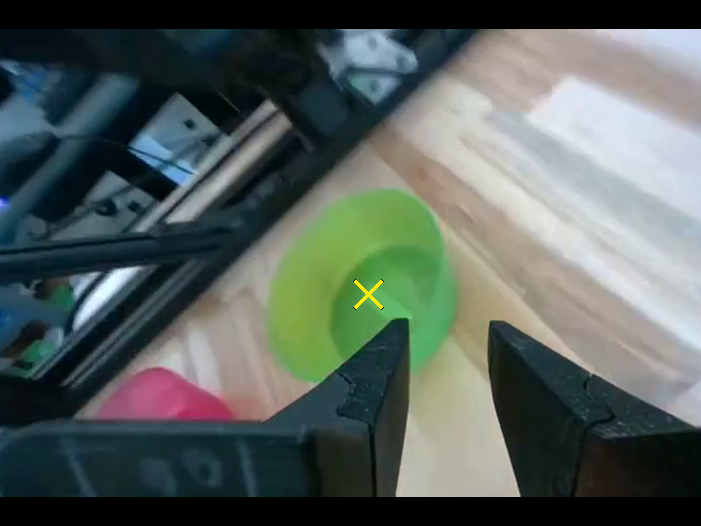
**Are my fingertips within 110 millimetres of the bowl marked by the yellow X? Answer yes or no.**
no

